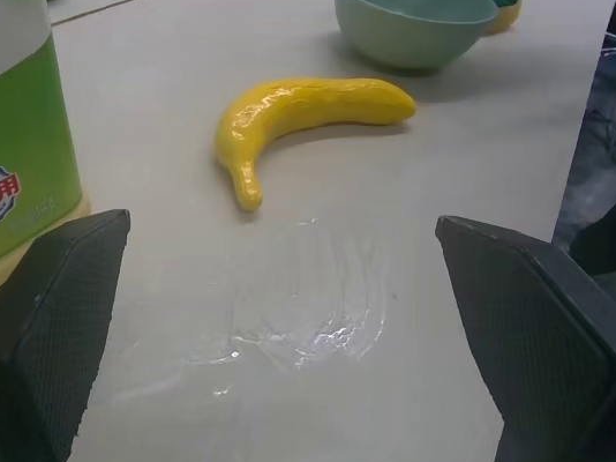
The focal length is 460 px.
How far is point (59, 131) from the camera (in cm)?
13.0
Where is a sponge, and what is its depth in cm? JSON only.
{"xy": [509, 0], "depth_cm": 46.0}
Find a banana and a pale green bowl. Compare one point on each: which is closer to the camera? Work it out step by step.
Banana: pixel (278, 107), depth ≈ 26.2 cm
Pale green bowl: pixel (375, 9), depth ≈ 32.9 cm
Compare the depths: 26.2 < 32.9
Answer: banana
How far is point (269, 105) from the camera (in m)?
0.26
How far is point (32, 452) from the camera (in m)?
0.06
